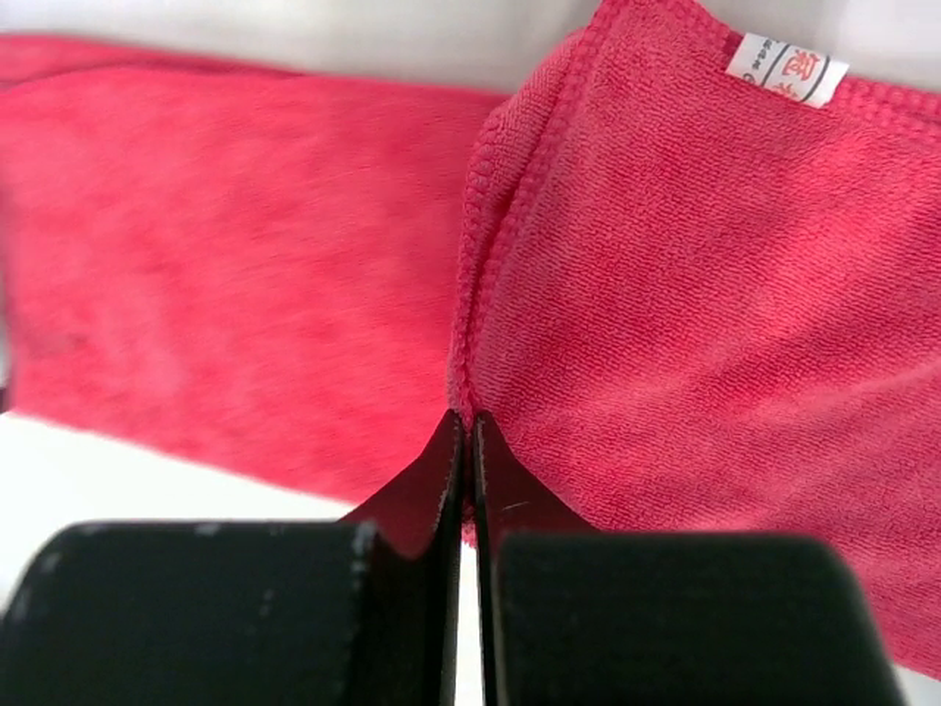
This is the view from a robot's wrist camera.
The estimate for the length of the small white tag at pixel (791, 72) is 27 millimetres.
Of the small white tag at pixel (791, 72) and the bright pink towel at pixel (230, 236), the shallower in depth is the small white tag.
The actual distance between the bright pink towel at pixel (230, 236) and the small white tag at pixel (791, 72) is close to 182 millimetres.
